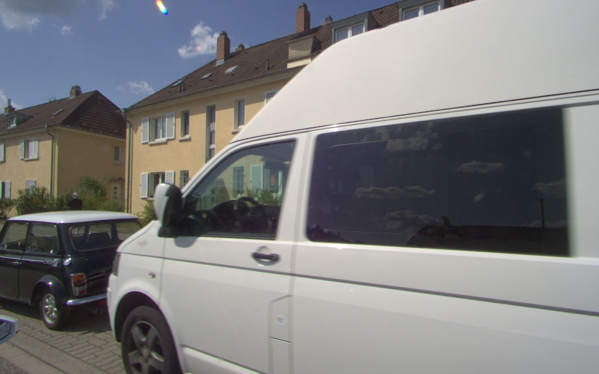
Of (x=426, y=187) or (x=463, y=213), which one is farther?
(x=426, y=187)

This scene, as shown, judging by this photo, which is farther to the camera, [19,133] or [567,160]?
[19,133]

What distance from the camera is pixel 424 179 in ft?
4.74

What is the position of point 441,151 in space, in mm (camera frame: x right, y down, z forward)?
(694, -167, 1566)

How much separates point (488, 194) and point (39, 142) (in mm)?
29311

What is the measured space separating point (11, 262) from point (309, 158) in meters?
4.43

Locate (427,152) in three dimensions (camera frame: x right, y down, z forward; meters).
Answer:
(0.65, -0.17, 1.61)

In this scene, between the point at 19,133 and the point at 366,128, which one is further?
the point at 19,133

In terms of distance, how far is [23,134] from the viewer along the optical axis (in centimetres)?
2428

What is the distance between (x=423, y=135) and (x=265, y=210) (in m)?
1.41

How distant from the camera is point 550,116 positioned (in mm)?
1303

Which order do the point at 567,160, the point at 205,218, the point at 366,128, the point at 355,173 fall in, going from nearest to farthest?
the point at 567,160 → the point at 366,128 → the point at 355,173 → the point at 205,218

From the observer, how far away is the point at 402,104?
5.04ft

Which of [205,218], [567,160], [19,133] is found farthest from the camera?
[19,133]

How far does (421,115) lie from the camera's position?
145cm

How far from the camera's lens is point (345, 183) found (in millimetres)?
1687

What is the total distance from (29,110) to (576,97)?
4066cm

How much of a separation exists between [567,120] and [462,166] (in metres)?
0.40

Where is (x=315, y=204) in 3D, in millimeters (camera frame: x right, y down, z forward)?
(89, 94, 1792)

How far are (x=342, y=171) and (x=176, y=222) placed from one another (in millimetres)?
1200

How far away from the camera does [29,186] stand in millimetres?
23165

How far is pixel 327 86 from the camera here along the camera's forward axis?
1.92 meters

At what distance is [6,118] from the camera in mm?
31746
